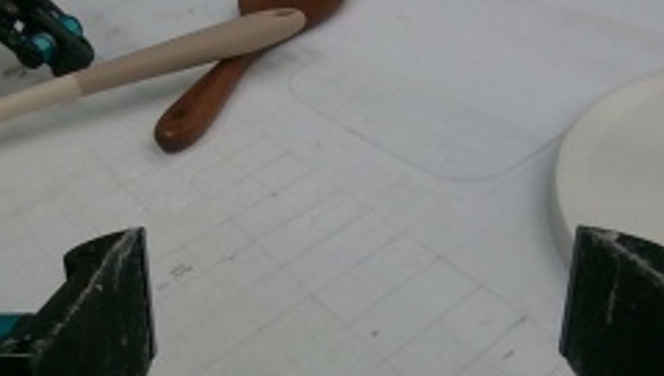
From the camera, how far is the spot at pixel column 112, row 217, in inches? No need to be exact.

11

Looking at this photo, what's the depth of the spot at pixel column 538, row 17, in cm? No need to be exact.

38

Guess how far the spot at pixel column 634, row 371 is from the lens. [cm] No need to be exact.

8

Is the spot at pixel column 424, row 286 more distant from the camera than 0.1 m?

yes

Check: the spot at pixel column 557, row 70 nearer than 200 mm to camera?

no

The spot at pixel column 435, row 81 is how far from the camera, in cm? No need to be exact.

33

